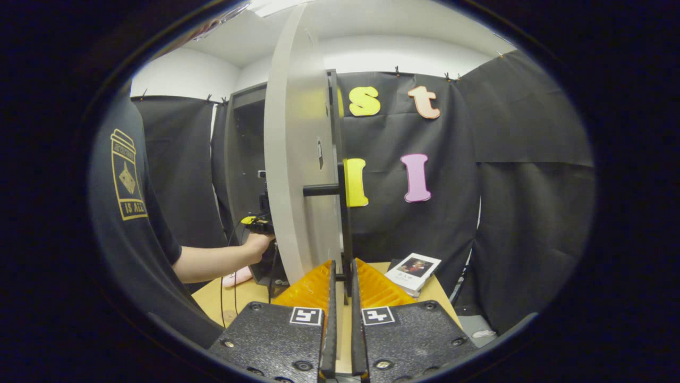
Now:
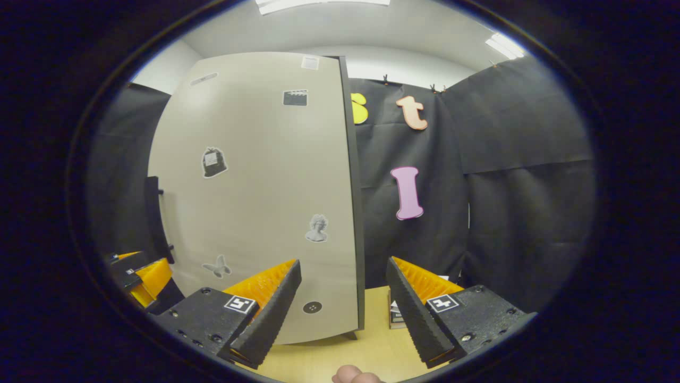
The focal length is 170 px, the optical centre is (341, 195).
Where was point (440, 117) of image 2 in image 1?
[455, 105]
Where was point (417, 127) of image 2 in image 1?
[429, 116]
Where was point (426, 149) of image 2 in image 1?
[438, 137]
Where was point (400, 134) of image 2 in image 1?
[412, 123]
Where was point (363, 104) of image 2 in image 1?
[376, 96]
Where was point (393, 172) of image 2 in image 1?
[403, 159]
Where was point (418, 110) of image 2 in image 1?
[431, 100]
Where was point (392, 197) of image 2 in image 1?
[401, 181]
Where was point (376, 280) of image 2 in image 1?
[385, 256]
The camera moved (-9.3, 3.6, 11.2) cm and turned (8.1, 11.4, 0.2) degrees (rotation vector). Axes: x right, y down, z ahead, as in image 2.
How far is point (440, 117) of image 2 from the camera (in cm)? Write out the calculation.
Same point in image 1: (455, 105)
Lens distortion: too large to triangulate
Depth by eye ≈ 83.3 cm
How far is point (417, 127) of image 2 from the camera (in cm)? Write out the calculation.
Same point in image 1: (429, 116)
Lens distortion: too large to triangulate
Depth by eye ≈ 81.9 cm
